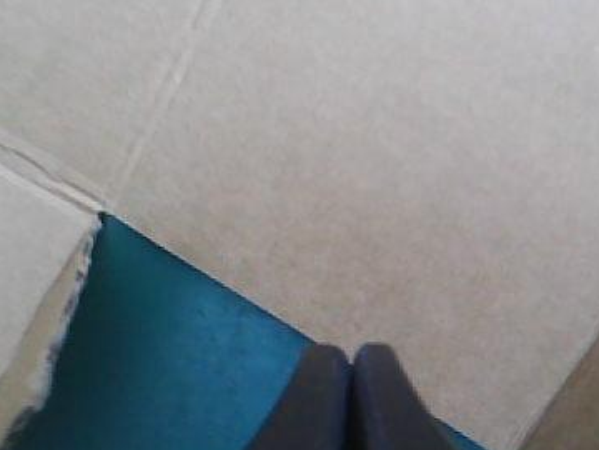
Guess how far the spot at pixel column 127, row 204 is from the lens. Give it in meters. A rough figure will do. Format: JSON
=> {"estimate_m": 0.18}
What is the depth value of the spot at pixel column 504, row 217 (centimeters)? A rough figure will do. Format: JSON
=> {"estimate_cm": 17}
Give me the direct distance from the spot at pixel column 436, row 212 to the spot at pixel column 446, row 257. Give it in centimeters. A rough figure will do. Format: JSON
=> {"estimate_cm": 1}
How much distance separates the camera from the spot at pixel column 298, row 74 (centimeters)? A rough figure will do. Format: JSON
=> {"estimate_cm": 17}
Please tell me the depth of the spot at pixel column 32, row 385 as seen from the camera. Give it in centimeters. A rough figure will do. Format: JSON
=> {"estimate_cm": 19}
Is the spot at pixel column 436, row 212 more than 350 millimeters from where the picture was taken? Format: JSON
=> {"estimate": false}
